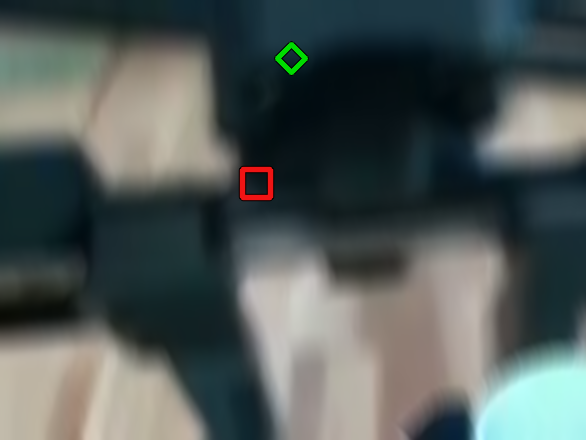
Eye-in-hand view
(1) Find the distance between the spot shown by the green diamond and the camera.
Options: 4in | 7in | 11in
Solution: 7in
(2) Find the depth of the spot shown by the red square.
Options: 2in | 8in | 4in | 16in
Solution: 8in
